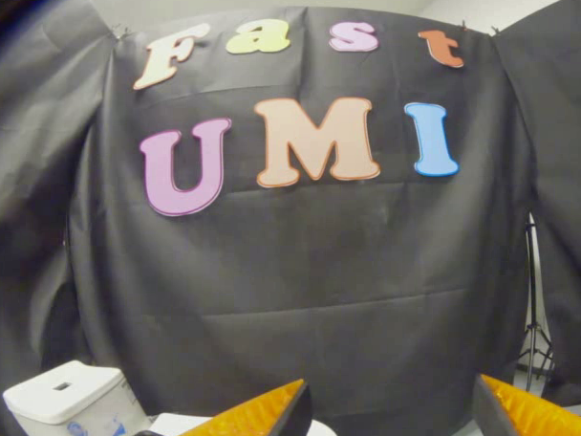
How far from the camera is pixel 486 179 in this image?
86.0cm

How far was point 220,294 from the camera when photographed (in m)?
0.868

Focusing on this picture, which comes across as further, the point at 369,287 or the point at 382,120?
the point at 382,120

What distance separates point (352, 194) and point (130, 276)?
0.750 meters

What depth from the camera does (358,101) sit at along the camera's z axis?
0.938 m

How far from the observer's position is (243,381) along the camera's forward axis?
0.808 metres

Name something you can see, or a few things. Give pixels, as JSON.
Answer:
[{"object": "tank", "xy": [67, 406]}]

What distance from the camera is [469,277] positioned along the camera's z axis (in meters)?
0.797

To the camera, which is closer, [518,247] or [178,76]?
[518,247]

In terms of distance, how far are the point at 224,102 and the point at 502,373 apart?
1.433m

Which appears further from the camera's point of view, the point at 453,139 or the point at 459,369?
the point at 453,139

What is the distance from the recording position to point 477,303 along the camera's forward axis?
2.590ft

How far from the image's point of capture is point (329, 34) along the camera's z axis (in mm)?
1024

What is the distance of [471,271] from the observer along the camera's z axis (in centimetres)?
80.1

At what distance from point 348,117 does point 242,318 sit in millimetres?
747

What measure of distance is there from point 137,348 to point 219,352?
30.1cm

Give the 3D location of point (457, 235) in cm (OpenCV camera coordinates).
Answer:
(48.8, 5.1, 83.0)

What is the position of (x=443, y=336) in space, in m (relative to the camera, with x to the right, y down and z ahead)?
(0.435, 0.396, 0.773)
